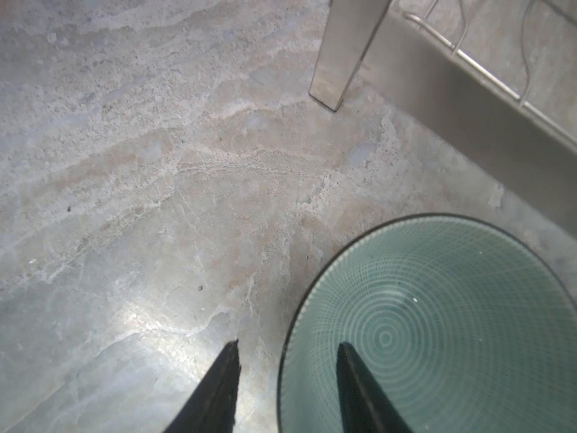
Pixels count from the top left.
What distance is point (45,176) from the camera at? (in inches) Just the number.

5.3

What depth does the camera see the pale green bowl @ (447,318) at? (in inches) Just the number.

4.9

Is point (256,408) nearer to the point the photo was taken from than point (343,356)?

Nope

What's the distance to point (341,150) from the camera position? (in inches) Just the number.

5.8

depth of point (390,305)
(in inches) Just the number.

5.3

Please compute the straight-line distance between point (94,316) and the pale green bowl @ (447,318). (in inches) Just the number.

7.3

